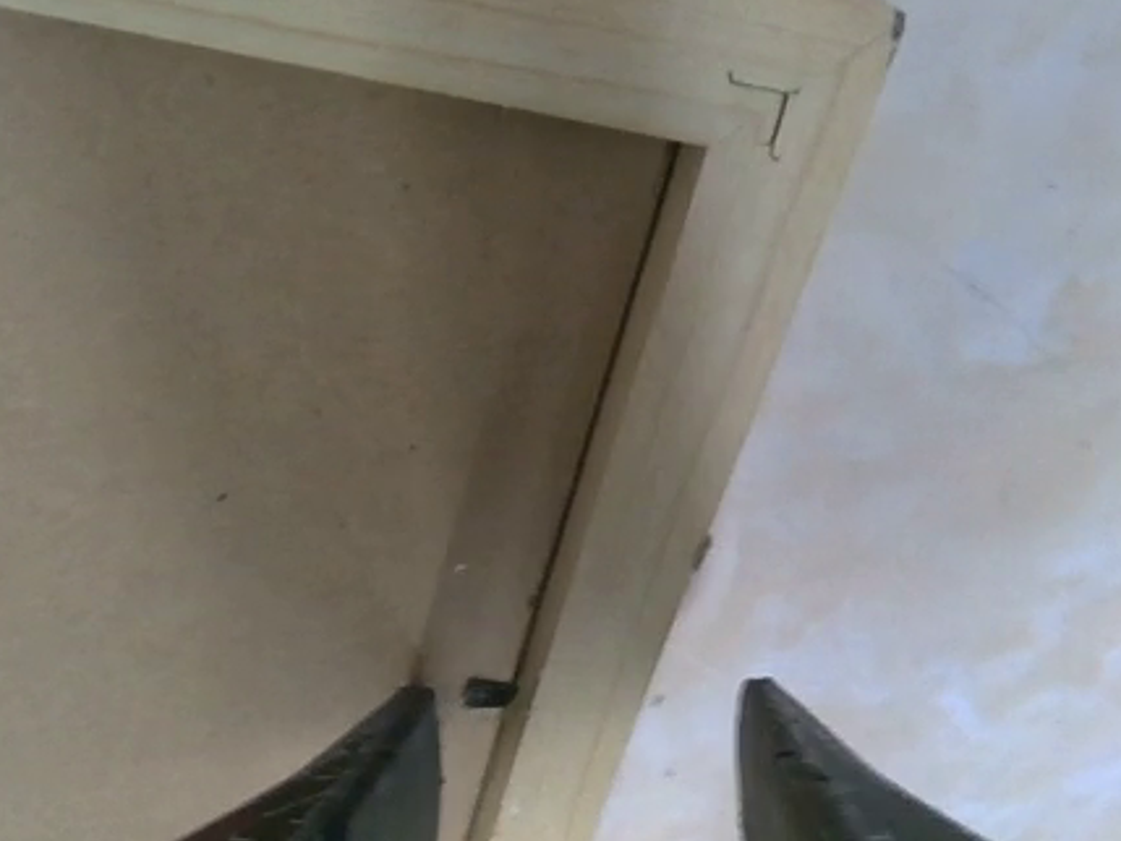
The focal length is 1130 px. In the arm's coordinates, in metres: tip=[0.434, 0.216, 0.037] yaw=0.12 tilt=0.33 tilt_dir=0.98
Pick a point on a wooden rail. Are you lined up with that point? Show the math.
Wooden rail: at (657, 534)
Going straight down, the gripper lands at: (574, 662)
Offset right in the picture: about 0.011 m
Offset up in the picture: about 0.021 m
Picture right, in the arm's axes = (cos(yaw), sin(yaw)) = (cos(0.12), sin(0.12)) = (0.993, 0.120)
Picture up, in the arm's axes = (-sin(yaw), cos(yaw)) = (-0.120, 0.993)
Move = offset right * picture right + offset up * picture up = 0.011 * (0.993, 0.120) + 0.021 * (-0.120, 0.993) = (0.008, 0.022) m
Goal = tip + move = (0.434, 0.216) + (0.008, 0.022) = (0.442, 0.238) m
Distance to move = sqrt(0.008^2 + 0.022^2) = 0.023 m
Lined up (within 0.02 m)? 0.023 >= 0.02, so no
